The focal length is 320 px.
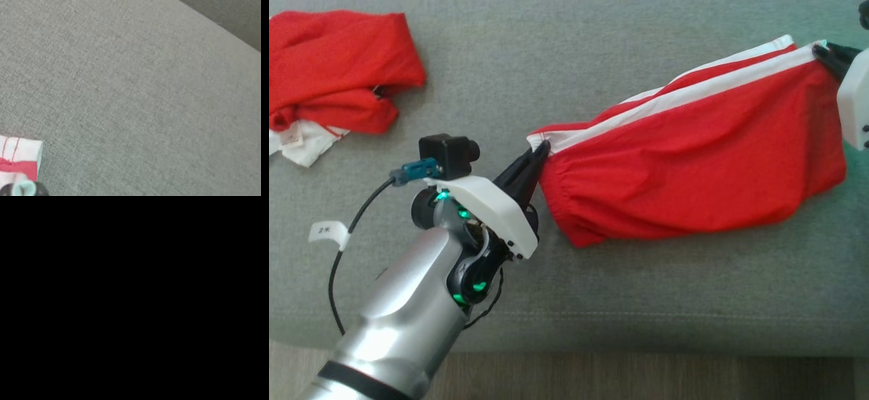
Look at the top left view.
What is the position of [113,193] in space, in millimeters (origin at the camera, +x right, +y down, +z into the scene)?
(-9, 58, 201)

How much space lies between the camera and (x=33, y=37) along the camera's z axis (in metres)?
0.228

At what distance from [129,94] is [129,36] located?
0.052 meters

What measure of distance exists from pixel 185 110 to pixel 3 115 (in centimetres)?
13.5

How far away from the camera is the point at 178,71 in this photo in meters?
0.274

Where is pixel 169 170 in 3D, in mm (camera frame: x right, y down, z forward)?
(25, 48, 232)

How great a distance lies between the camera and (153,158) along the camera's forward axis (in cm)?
23.0

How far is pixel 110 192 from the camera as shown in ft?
0.657

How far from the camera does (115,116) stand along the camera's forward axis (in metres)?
0.230

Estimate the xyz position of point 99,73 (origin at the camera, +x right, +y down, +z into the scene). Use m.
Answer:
(-0.021, -0.018, 0.241)

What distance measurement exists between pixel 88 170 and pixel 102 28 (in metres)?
0.116

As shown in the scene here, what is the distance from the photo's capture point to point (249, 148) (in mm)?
281

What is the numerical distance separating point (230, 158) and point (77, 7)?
15.7cm

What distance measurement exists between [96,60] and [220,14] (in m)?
0.276

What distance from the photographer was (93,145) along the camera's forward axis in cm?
21.0

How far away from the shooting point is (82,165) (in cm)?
19.9

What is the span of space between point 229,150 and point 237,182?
0.077ft

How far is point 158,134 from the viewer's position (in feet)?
0.793
